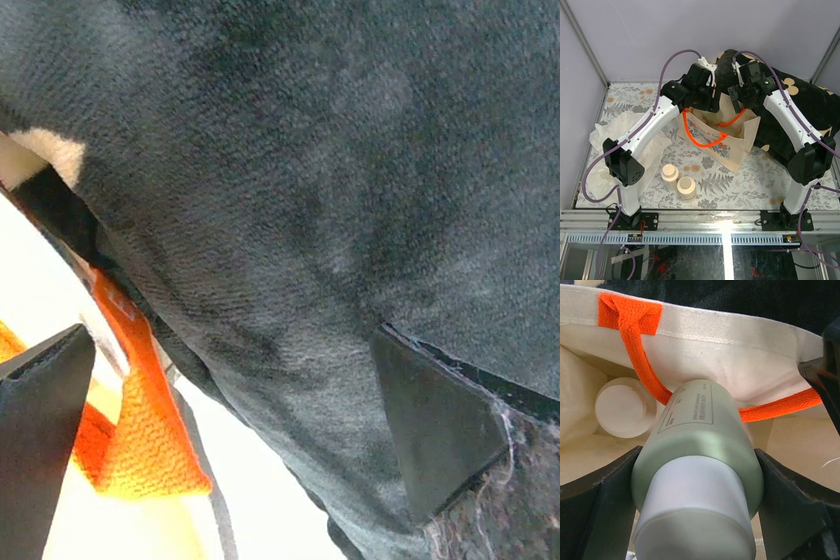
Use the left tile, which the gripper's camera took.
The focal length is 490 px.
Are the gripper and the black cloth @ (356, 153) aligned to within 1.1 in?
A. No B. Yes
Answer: A. No
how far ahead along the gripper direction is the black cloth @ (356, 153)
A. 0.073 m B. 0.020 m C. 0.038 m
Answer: B. 0.020 m
